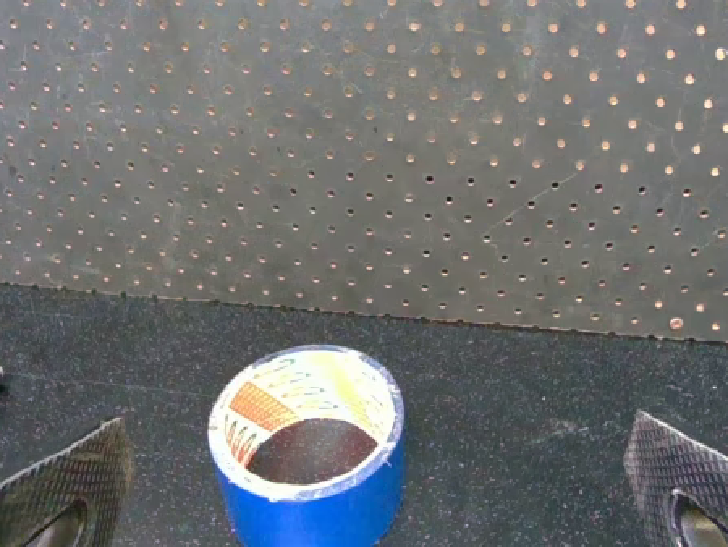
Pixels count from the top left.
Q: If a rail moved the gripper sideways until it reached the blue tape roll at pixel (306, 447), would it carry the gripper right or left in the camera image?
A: Left
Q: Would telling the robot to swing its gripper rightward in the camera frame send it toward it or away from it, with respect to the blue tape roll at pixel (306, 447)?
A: Away from it
